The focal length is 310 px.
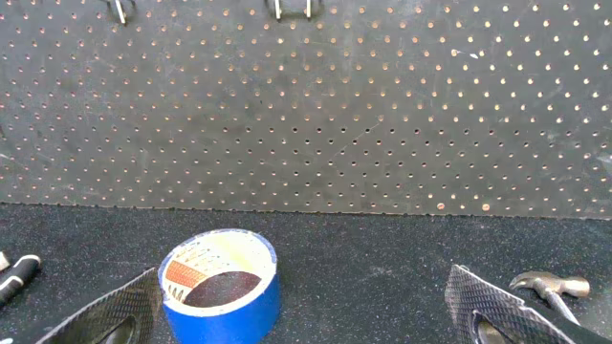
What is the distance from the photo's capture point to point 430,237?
340 millimetres

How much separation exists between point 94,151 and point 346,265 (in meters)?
0.32

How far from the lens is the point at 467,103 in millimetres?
317

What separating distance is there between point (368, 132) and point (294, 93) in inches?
3.51

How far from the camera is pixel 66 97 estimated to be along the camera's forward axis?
0.35m

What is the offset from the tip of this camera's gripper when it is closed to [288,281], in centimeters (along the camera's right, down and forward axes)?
(-1.5, 6.9, 19.4)

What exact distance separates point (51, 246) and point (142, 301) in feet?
1.15

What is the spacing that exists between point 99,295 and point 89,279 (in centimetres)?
28.6

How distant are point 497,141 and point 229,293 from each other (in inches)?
12.28

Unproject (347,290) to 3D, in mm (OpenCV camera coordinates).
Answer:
(39, 105, 282)

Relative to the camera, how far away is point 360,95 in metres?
0.32

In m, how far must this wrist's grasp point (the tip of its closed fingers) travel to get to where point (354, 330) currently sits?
0.18

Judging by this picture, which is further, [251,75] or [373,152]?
[373,152]

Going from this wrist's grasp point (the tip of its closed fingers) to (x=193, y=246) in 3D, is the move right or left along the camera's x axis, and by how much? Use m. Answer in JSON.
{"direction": "left", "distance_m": 0.097}

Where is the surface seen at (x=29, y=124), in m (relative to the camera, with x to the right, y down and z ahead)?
(-0.322, -0.059, 0.364)

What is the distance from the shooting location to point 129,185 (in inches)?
15.26

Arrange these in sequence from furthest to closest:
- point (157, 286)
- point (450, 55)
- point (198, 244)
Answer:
1. point (450, 55)
2. point (198, 244)
3. point (157, 286)

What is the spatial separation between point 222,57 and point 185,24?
4.6 cm

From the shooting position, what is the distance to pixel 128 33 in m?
0.31

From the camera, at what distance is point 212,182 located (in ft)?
1.23

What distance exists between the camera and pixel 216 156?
36.2cm

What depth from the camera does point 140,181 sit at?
38.4cm

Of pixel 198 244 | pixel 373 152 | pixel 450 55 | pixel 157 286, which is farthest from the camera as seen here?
pixel 373 152

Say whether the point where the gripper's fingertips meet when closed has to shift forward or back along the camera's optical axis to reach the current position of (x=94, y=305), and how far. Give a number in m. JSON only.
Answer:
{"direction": "back", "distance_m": 0.030}

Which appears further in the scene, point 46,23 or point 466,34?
point 46,23

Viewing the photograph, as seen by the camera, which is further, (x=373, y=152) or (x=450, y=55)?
(x=373, y=152)

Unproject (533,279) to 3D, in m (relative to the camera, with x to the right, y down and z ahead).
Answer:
(0.202, 0.092, 0.274)
